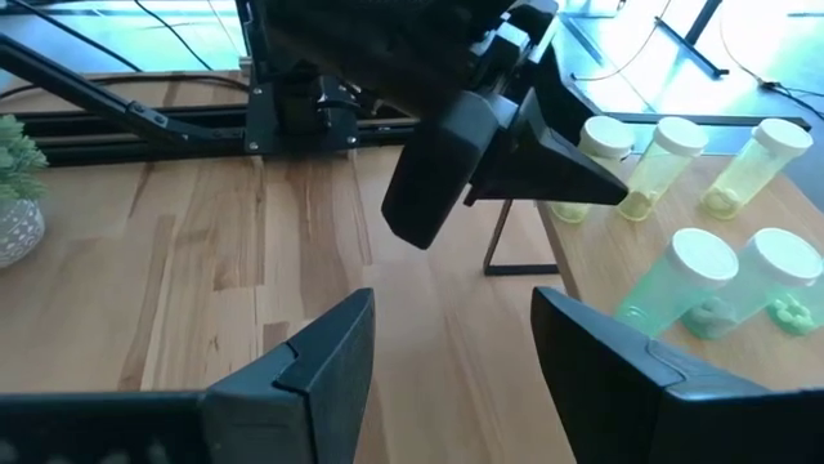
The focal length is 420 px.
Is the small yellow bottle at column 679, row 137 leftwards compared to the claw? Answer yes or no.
no
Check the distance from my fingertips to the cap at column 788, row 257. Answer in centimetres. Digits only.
17.8
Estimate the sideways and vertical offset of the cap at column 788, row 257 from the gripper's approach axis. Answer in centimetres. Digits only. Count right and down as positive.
15.8, 2.1
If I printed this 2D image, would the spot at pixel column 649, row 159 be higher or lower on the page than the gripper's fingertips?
higher
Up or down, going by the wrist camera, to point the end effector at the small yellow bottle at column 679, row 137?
up
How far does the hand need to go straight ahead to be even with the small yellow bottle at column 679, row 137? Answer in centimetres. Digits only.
13.5
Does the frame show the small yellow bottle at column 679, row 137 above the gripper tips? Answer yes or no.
yes
